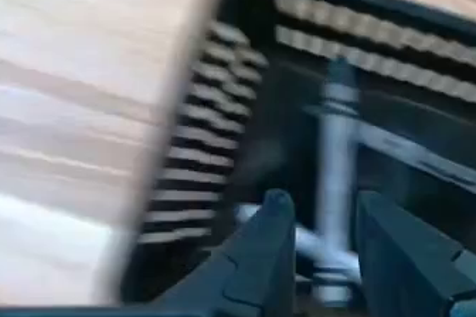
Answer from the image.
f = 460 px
What horizontal-and-vertical displacement aligns the gripper with the grey-blue crayon at [340, 91]? Getting the TCP in line with the grey-blue crayon at [340, 91] takes 9 millimetres to the right and 8 millimetres up.
What forward advance puts the fingertips level with the grey-blue crayon at [340, 91]? Depth-wise, along the approach, the grey-blue crayon at [340, 91] lies in front of the fingers by 73 millimetres.
